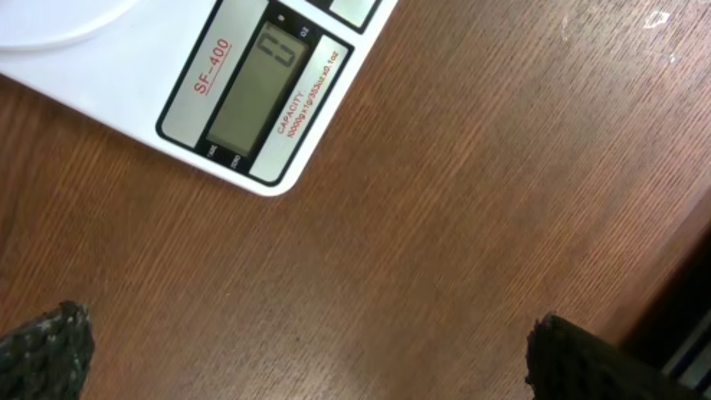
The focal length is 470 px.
The display: how wide?

~19 millimetres

Measure the display for me, longest side.

~52 millimetres

